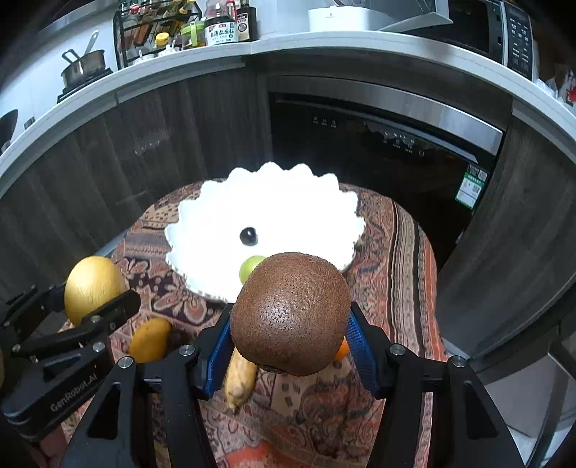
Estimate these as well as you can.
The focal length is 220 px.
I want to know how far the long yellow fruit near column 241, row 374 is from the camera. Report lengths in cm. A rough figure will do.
20 centimeters
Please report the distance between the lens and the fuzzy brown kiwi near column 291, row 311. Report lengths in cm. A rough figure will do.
8 centimeters
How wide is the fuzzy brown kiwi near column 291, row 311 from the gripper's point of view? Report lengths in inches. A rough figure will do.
2 inches
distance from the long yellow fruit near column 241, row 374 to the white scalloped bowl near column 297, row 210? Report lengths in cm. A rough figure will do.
27 centimeters
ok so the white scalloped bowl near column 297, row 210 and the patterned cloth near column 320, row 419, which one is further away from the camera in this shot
the white scalloped bowl
